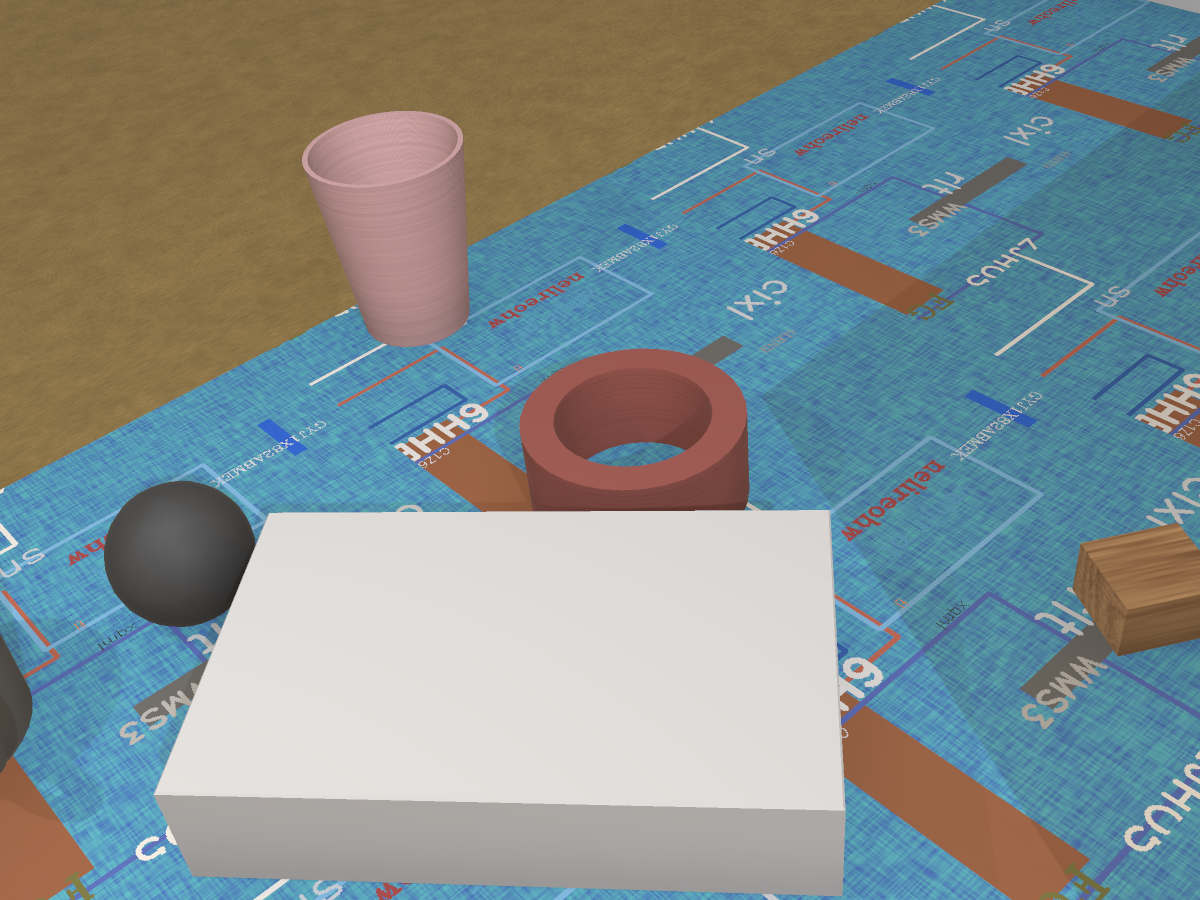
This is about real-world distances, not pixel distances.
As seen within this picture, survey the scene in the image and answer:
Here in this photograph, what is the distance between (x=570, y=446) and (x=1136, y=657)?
28.0 cm

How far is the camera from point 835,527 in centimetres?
65.6

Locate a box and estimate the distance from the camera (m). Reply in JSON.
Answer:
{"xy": [523, 704], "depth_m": 0.520}

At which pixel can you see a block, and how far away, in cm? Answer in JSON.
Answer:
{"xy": [1141, 588], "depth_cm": 57.1}

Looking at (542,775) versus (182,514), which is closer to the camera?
(542,775)

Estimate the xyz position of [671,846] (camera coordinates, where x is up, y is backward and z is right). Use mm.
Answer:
(-142, -494, 26)

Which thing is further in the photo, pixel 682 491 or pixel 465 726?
pixel 682 491

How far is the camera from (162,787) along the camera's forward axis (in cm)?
50.5

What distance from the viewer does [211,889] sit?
53.2cm

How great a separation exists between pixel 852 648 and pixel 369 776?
0.218m

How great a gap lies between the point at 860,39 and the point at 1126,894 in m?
2.994

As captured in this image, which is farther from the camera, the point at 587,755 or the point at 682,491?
the point at 682,491

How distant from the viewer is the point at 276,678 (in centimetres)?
54.1

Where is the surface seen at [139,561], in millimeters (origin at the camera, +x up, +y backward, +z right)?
(-49, -601, -200)

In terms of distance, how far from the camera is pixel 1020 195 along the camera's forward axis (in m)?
0.875

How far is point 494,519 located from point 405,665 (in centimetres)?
8.7

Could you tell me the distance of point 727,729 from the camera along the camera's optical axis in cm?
50.2

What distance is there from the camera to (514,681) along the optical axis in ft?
1.736

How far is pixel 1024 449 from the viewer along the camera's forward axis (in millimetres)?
687
